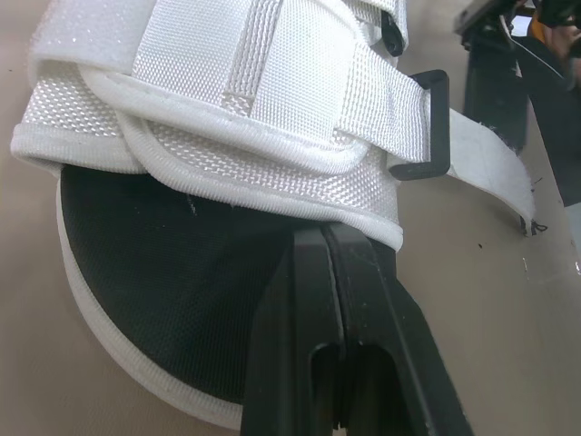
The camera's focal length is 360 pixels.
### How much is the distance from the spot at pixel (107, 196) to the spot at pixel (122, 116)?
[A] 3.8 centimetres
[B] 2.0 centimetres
[B] 2.0 centimetres

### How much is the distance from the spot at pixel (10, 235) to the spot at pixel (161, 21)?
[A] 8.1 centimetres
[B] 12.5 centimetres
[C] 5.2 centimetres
[A] 8.1 centimetres

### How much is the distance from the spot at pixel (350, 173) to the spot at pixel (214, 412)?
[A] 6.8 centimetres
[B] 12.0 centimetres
[A] 6.8 centimetres

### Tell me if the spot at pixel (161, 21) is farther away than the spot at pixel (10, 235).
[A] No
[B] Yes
[A] No

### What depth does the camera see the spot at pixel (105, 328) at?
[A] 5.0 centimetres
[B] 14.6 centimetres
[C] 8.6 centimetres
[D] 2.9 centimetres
[C] 8.6 centimetres

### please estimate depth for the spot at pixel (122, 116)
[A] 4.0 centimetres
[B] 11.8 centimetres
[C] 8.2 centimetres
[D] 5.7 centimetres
[C] 8.2 centimetres

